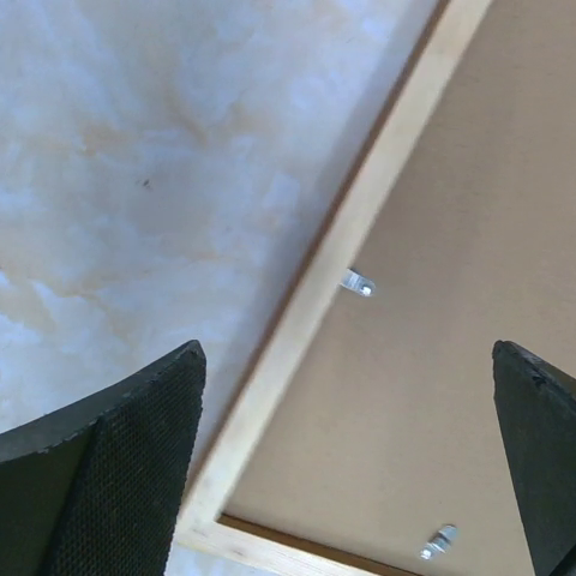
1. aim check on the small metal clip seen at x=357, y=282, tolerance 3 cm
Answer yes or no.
No
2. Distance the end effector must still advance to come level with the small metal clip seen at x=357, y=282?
7.2 cm more.
